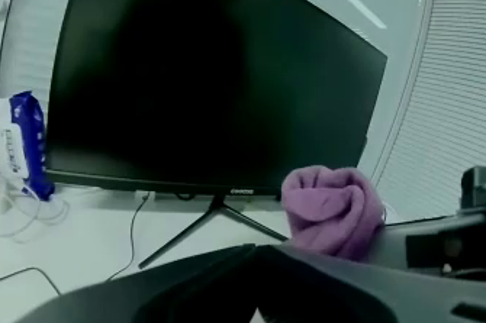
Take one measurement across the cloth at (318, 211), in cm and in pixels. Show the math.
Actual span ≈ 6.8 cm
Edges: (283, 208), (385, 217)
Span in pixels = √((385 - 283)² + (217 - 208)²) = 102 px
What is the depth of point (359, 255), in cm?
12.5
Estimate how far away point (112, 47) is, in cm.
23.4
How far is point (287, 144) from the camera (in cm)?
41.1
